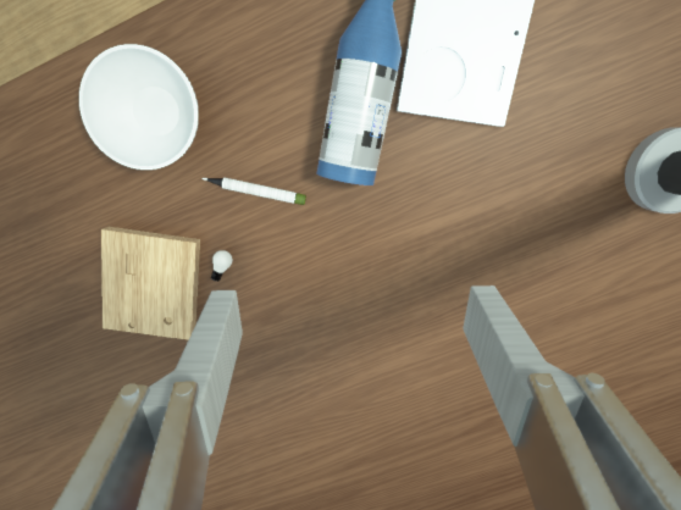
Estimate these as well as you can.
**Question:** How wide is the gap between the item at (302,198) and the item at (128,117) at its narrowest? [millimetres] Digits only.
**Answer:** 36

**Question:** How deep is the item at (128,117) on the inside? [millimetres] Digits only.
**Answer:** 41

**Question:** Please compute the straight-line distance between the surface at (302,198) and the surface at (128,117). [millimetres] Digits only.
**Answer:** 201

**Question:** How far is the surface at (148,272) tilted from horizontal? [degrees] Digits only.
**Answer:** 0

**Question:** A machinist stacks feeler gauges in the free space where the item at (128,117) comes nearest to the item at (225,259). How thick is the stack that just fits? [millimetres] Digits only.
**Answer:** 108

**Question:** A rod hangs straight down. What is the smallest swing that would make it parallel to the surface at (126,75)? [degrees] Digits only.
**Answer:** 43

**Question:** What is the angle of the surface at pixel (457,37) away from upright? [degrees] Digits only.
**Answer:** 90

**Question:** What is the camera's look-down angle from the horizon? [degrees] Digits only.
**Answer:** 74

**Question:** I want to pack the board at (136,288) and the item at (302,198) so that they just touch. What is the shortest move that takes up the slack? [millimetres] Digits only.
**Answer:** 68

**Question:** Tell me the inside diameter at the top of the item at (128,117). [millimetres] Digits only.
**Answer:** 108

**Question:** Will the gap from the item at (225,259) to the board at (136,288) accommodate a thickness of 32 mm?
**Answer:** Nope

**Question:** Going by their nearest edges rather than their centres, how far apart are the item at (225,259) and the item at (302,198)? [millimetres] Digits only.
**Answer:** 70

